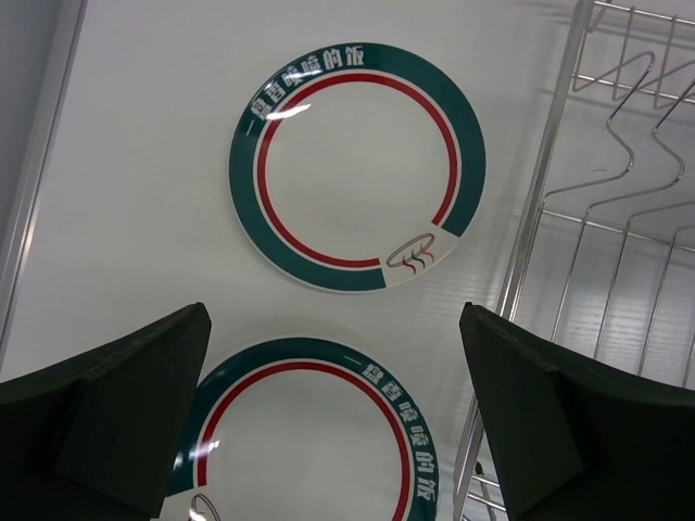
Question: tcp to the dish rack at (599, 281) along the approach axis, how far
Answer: 0.109 meters

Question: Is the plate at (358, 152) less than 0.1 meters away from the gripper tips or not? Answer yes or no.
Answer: no

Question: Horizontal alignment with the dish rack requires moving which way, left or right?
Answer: right

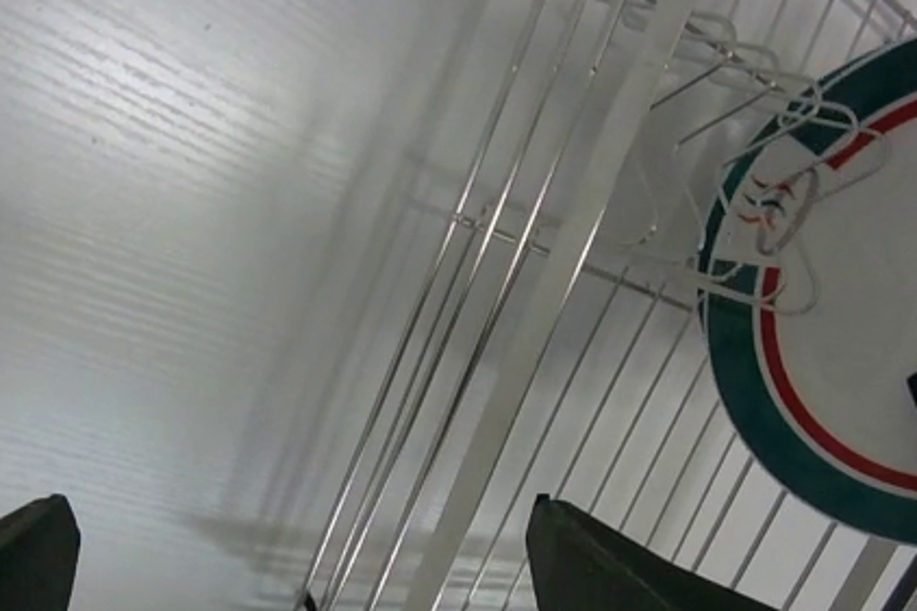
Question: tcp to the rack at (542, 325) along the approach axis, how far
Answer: 0.110 meters

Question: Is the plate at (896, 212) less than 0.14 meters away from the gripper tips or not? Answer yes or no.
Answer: no

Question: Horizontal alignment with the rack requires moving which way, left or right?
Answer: right

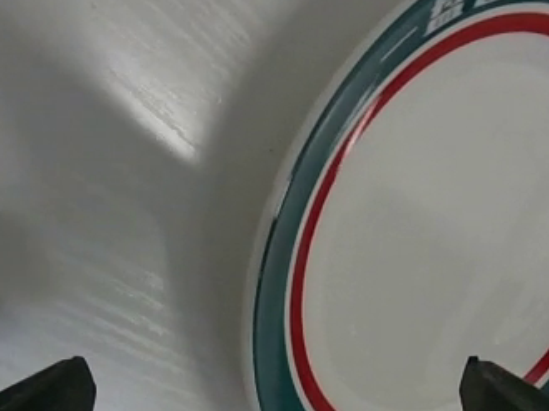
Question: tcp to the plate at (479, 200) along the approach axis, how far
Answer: 0.086 meters

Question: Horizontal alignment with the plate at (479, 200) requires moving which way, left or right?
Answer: right

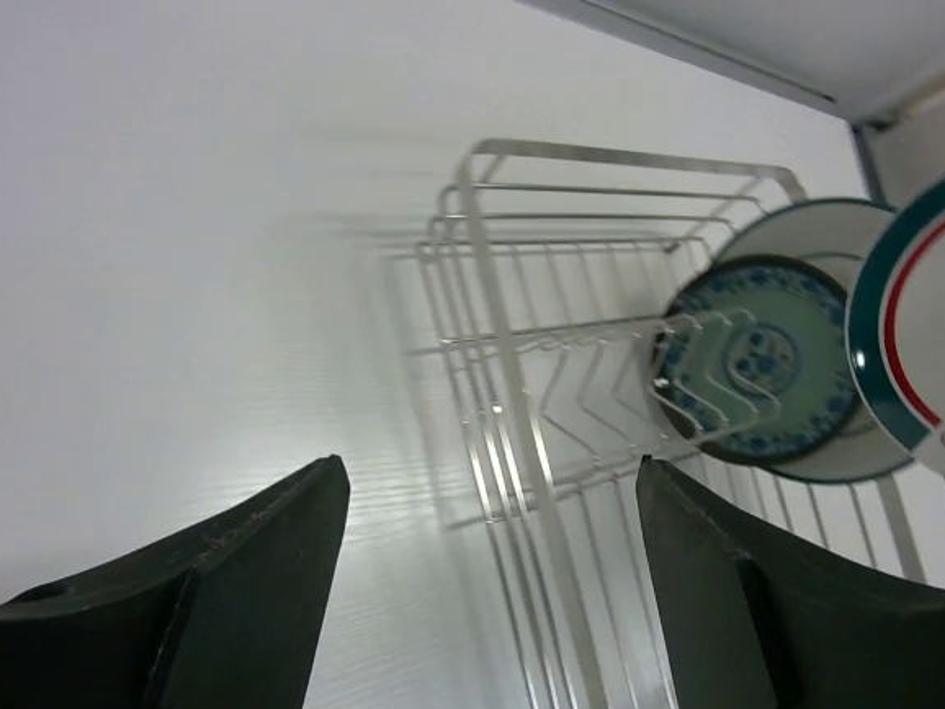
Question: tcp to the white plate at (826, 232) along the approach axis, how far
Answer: 0.288 meters

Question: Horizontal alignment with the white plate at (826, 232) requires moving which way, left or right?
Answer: right

